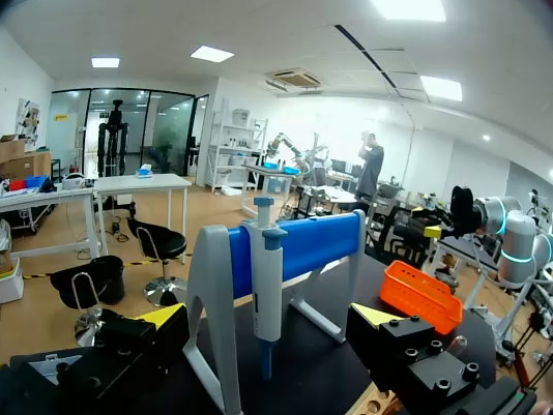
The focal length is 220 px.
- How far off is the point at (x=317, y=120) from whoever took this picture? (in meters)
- 5.69 m
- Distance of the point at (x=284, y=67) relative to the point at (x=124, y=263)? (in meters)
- 3.77 m
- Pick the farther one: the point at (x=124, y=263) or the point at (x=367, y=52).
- the point at (x=367, y=52)
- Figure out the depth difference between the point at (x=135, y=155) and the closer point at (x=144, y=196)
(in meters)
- 1.08 m
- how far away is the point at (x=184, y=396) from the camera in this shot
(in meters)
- 0.21 m
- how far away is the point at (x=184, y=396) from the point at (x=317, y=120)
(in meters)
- 6.23 m
